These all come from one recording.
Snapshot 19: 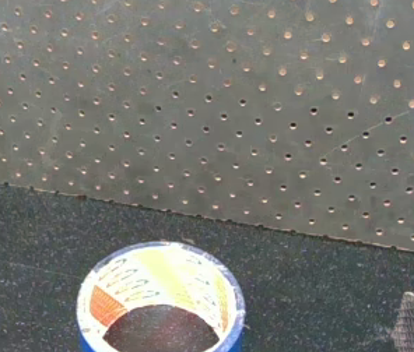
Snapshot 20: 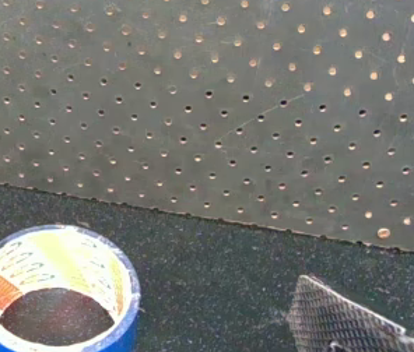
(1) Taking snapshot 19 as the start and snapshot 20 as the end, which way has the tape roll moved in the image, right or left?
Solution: left
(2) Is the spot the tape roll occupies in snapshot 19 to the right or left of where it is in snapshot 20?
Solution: right
